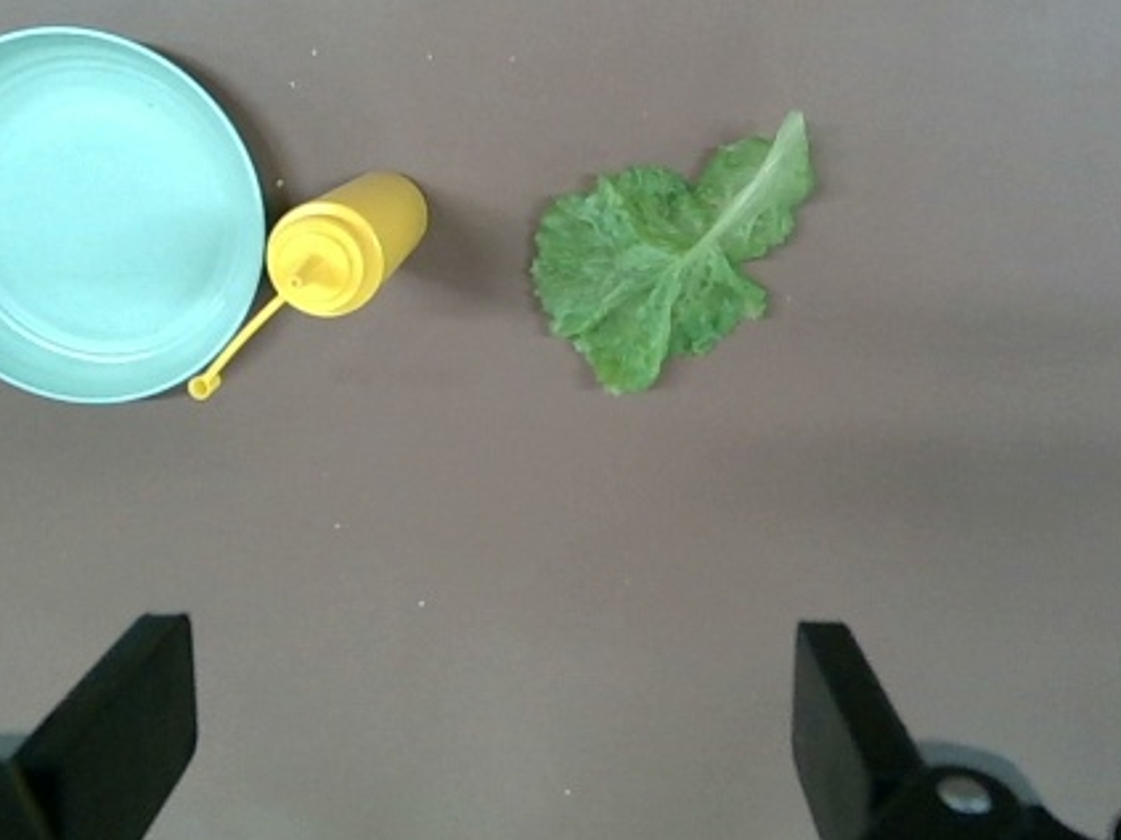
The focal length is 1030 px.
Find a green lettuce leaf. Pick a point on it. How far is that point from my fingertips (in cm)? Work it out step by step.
Where the fingertips would meet: pixel (504, 645), depth ≈ 16.4 cm
Green lettuce leaf: pixel (637, 274), depth ≈ 54.0 cm
Ahead = object depth − fingertip depth = 54.0 − 16.4 = 37.6 cm
Right of the fingertips ≈ 4.5 cm
Down from the fingertips ≈ -5.9 cm
Distance = √(ahead² + right² + down²) = √(37.6² + 4.5² + (-5.9)²) = 38.3 cm
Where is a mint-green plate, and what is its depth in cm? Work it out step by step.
Position in the image: (72, 186)
Edge pixels: (76, 30), (76, 401)
Apparent size = 401 − 30 = 371 px
True size ≈ 19.6 cm
Depth = focal length × true size ÷ apparent size = 1030 × 19.6 ÷ 371 = 54.4 cm
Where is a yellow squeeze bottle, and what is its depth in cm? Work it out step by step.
Position in the image: (332, 253)
Edge pixels: (271, 235), (318, 314)
Apparent size = √((318 − 271)² + (314 − 235)²) = 92 px
True size ≈ 3.7 cm
Depth = focal length × true size ÷ apparent size = 1030 × 3.7 ÷ 92 = 41.4 cm
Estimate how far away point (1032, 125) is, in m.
0.54
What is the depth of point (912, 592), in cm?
59.2
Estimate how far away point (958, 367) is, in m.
0.56
